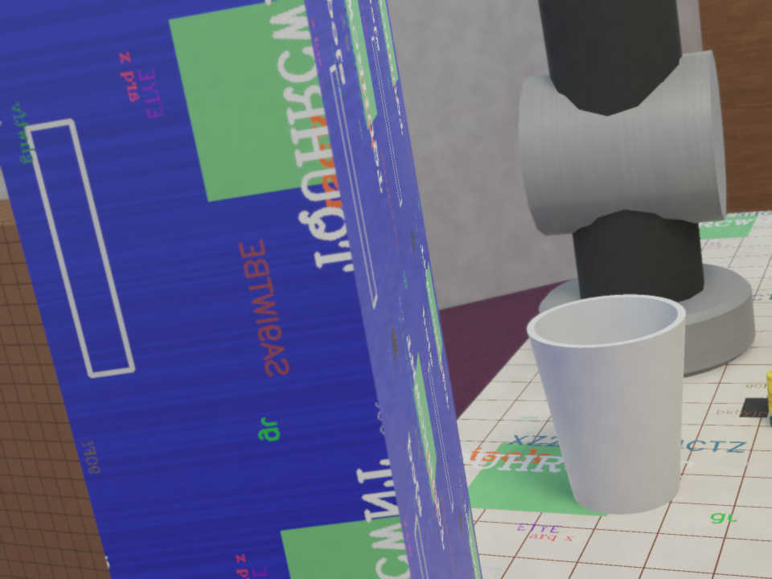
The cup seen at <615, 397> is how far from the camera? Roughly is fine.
Approximately 44 cm
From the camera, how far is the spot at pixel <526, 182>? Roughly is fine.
Approximately 59 cm
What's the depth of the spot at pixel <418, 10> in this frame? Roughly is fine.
Approximately 298 cm
